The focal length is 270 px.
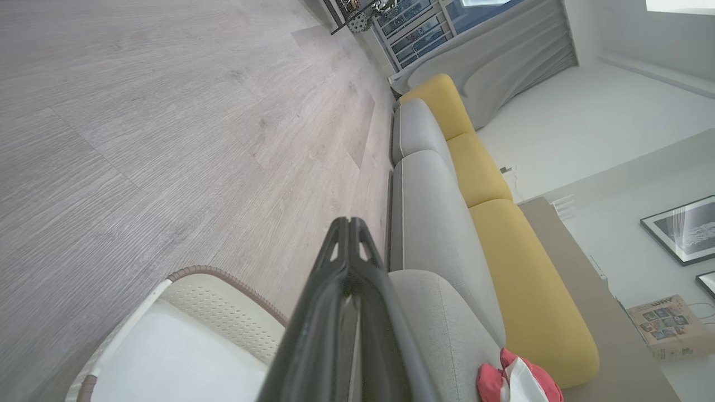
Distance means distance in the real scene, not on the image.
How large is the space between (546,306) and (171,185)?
1508 mm

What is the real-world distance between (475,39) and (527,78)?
0.814 m

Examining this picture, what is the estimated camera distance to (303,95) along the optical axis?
4.053 ft

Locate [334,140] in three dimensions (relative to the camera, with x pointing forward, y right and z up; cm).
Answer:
(131.5, -10.3, 24.5)

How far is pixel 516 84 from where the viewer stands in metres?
3.356

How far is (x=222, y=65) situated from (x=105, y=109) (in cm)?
42.2

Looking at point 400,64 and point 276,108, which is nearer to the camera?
point 276,108

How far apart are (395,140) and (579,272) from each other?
4.741 feet

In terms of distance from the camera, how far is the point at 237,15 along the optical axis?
1.037 metres

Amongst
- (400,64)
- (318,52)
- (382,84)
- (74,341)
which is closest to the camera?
(74,341)

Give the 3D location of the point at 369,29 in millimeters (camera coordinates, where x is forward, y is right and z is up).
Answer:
(3121, 158, 1874)

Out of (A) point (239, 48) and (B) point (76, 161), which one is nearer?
(B) point (76, 161)

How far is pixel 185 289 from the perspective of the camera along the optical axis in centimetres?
38.9

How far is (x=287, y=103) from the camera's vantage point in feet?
3.560

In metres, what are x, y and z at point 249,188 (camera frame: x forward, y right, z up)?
(0.725, -0.282, 0.009)

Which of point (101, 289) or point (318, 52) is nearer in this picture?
point (101, 289)

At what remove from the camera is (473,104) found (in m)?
3.454

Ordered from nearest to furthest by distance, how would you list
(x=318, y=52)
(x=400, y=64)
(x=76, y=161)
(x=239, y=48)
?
1. (x=76, y=161)
2. (x=239, y=48)
3. (x=318, y=52)
4. (x=400, y=64)

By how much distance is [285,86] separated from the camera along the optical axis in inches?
44.29

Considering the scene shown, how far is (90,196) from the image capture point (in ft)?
1.387

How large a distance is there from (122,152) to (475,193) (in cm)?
205.8

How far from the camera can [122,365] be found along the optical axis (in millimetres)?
333

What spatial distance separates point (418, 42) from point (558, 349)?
3608mm
